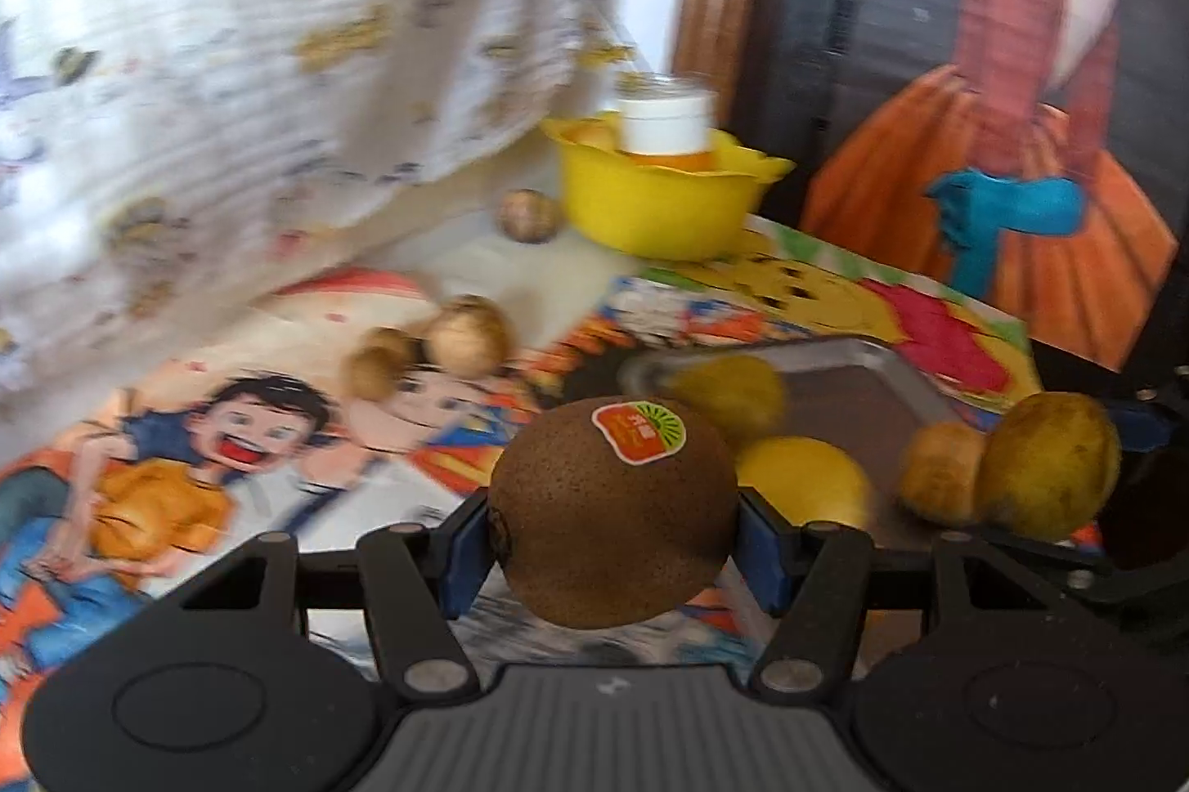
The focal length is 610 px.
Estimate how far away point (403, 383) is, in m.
0.33
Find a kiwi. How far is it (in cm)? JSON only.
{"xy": [598, 540], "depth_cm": 12.1}
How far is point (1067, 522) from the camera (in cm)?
14.6
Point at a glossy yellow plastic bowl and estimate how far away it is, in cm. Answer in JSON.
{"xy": [648, 212], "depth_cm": 48.0}
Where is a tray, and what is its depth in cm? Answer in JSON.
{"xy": [856, 396], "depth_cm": 37.0}
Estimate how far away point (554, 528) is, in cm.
12.2
